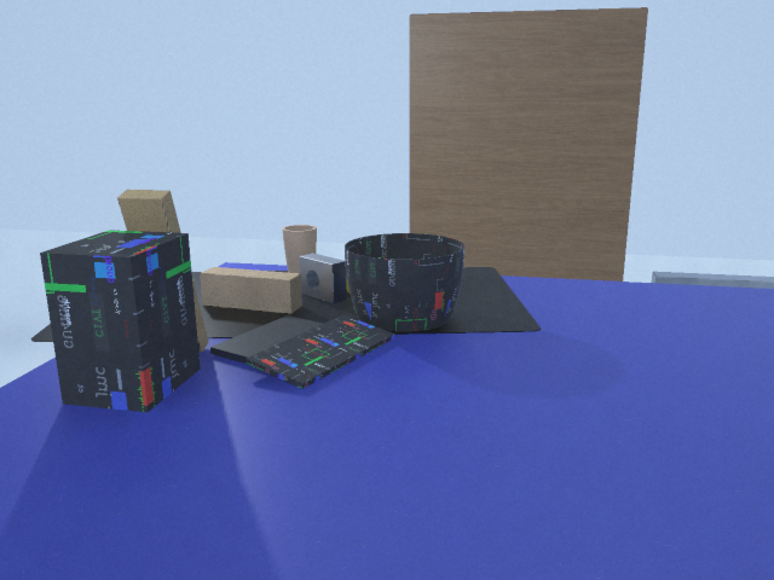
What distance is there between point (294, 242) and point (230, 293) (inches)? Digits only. 5.9
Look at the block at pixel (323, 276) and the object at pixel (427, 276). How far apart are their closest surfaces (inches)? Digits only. 1.3
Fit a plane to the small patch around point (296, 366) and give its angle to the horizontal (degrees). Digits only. 8
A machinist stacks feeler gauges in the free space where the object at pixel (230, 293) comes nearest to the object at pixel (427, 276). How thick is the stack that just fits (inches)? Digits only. 2.7
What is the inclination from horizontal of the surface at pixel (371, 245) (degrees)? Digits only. 88
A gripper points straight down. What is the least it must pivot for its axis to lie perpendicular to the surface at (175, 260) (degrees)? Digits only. 90
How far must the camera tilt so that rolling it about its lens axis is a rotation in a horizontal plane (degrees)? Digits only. 74
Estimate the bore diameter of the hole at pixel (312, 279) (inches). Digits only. 1.1
